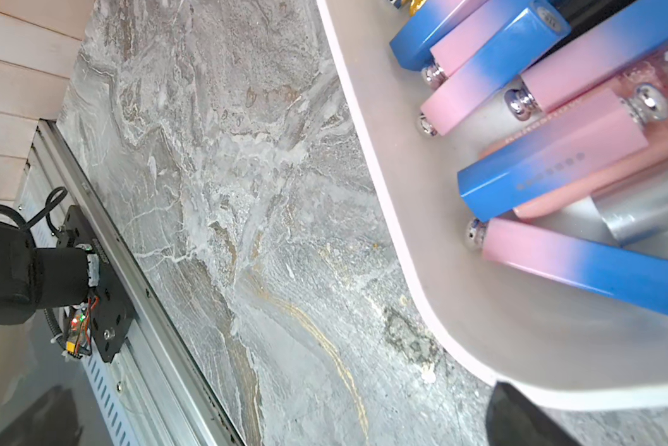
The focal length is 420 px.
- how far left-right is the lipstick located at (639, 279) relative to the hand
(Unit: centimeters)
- It's 13.8 centimeters to the right.
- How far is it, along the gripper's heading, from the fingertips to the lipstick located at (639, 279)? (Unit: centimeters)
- Estimated 7.1 centimeters.
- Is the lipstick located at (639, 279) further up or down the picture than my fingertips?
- In the picture, the lipstick located at (639, 279) appears further up.
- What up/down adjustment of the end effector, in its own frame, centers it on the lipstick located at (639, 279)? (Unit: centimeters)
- Go 2.4 centimeters down.
